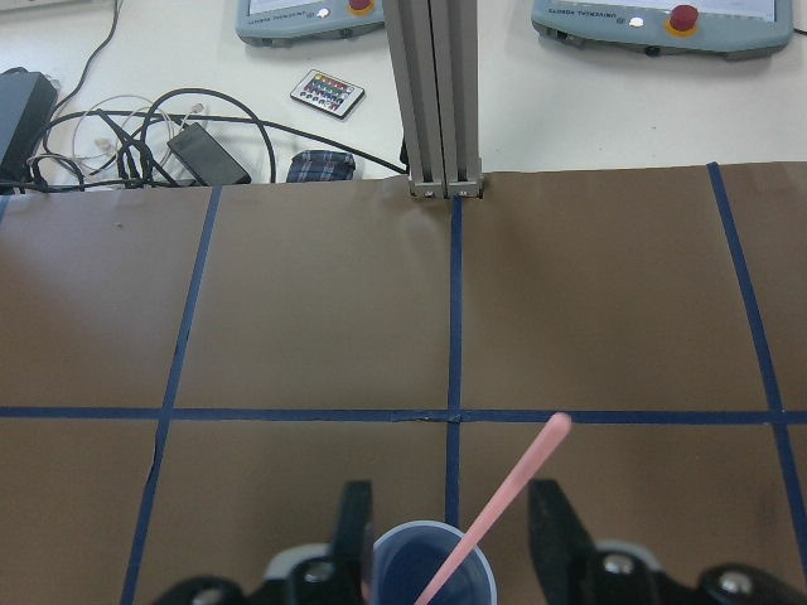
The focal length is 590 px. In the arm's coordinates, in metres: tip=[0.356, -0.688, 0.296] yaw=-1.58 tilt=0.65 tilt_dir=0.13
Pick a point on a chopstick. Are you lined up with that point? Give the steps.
Chopstick: at (505, 498)
Going straight down, the gripper lands at: (471, 584)
Error right in the image ≈ 0.018 m
Error up in the image ≈ 0.017 m
Image right, in the arm's axes = (cos(yaw), sin(yaw)) = (cos(-1.58), sin(-1.58)) = (-0.009, -1.000)
Image up, in the arm's axes = (-sin(yaw), cos(yaw)) = (1.000, -0.009)
Move = error right × image right + error up × image up = 0.018 × (-0.009, -1.000) + 0.017 × (1.000, -0.009) = (0.017, -0.018) m
Target = tip + move = (0.356, -0.688) + (0.017, -0.018) = (0.373, -0.706) m
Distance to move = √(0.017² + (-0.018)²) = 0.025 m
Lined up (within 0.02 m)? 0.025 ≥ 0.02, so no
